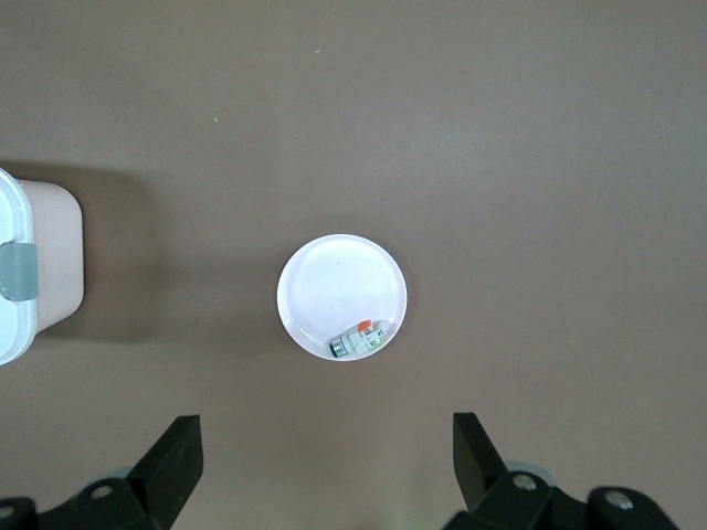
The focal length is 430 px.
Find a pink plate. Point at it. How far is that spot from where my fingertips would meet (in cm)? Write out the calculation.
Where the fingertips would meet: pixel (328, 422), depth ≈ 16.4 cm
Pink plate: pixel (340, 294), depth ≈ 62.1 cm
Ahead = object depth - fingertip depth = 62.1 - 16.4 = 45.7 cm
Right of the fingertips ≈ -1.2 cm
Down from the fingertips ≈ -2.0 cm
Total distance = sqrt(ahead^2 + right^2 + down^2) = sqrt(45.7^2 + (-1.2)^2 + (-2.0)^2) = 45.8 cm
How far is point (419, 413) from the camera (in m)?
0.655
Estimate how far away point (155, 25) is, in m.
0.573
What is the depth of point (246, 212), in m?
0.611
